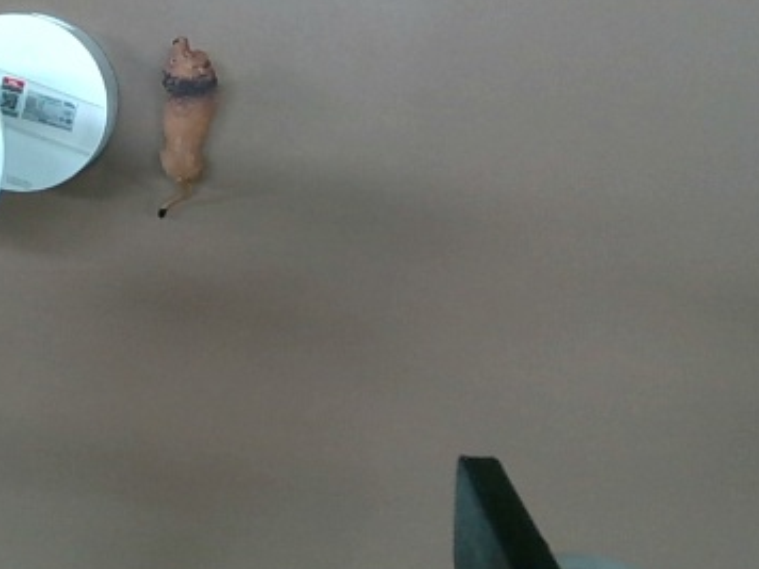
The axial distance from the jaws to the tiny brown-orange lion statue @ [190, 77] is 34 cm.
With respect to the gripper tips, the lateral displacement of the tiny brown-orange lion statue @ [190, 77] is 4 cm to the left.
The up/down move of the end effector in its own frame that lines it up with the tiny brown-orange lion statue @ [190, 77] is 8 cm up.
